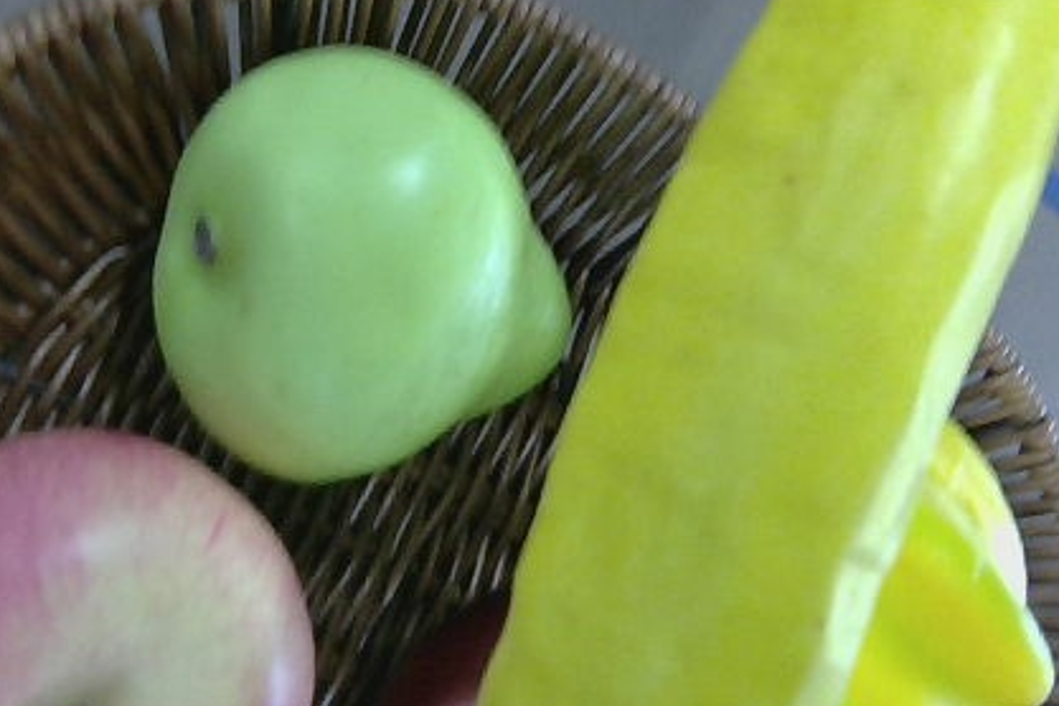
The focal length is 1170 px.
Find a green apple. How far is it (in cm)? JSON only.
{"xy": [359, 288], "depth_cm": 20.3}
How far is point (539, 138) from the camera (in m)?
0.261
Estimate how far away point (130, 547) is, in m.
0.183
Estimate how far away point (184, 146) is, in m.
0.242
